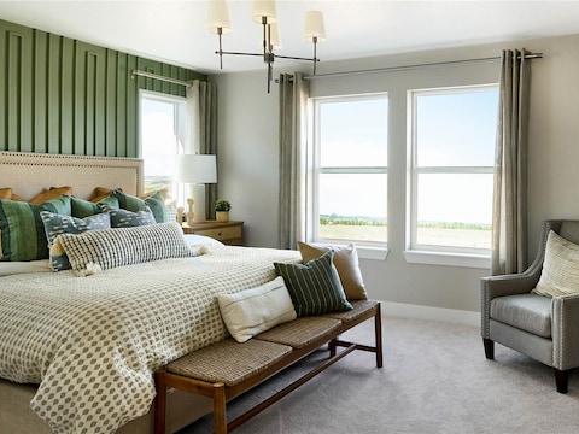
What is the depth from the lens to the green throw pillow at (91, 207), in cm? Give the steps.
Edge pixels: (71, 207), (119, 206)
Physical span parallel to the image plane ≈ 33.7 cm
Apparent span = √((119 - 71)² + (207 - 206)²) = 48 px
Focal length ≈ 510 px
Distance = focal length · physical span / apparent span = 510 · 33.7 / 48 = 358.1 cm
